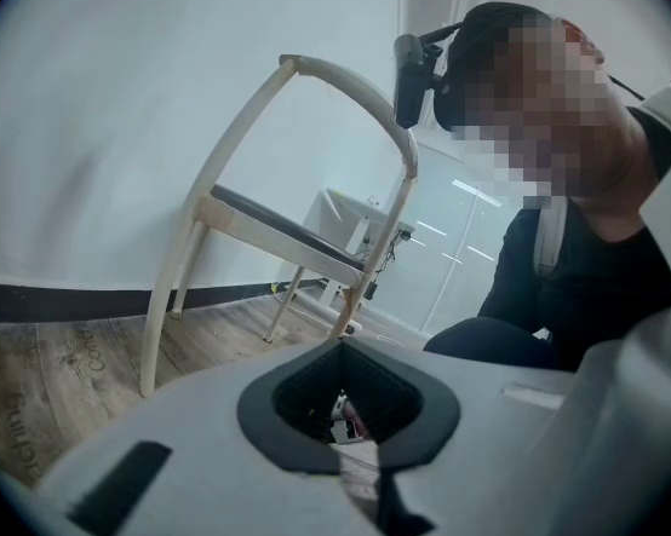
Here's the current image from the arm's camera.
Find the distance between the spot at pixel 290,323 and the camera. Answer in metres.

0.889

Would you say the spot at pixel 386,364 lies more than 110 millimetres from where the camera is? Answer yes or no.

No

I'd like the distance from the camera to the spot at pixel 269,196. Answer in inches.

28.0

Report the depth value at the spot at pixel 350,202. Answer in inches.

42.6

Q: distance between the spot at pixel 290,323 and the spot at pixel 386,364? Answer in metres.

0.881

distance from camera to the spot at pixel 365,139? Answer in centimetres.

127.0

